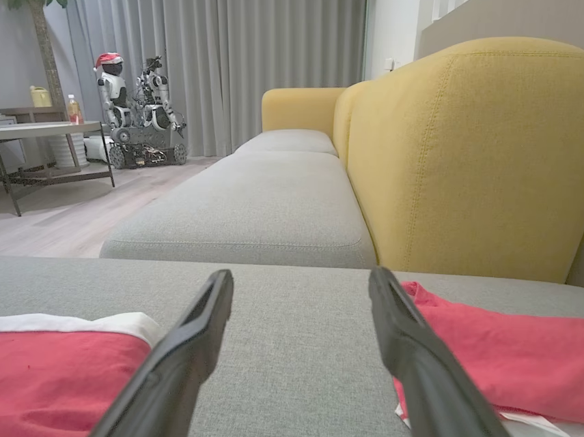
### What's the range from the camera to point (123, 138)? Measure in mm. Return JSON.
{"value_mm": 3183}

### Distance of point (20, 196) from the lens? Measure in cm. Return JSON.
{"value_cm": 230.4}

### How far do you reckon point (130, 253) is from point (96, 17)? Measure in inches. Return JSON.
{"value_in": 152.3}

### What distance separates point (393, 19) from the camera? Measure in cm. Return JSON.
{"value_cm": 218.9}

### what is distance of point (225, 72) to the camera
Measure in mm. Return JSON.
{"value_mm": 3622}

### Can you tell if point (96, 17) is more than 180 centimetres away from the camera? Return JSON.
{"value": true}

